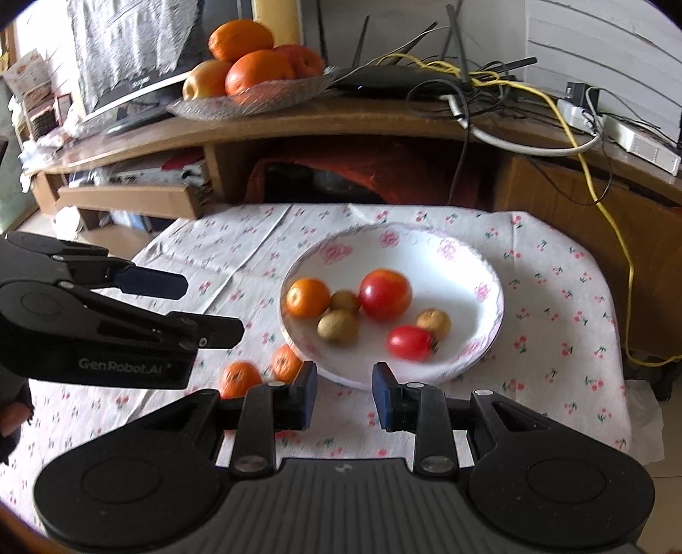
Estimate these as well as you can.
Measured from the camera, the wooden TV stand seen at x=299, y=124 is 32.1 cm away.
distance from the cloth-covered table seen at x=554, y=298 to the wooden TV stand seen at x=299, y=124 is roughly 32.9 cm
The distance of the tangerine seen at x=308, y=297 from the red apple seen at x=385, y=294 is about 5.8 cm.
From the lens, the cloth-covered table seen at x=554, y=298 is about 25.9 cm away.
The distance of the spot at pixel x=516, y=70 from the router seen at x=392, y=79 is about 30.8 cm.
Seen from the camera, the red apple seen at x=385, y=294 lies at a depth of 24.1 cm.
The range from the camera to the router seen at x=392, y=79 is 37.3 cm.
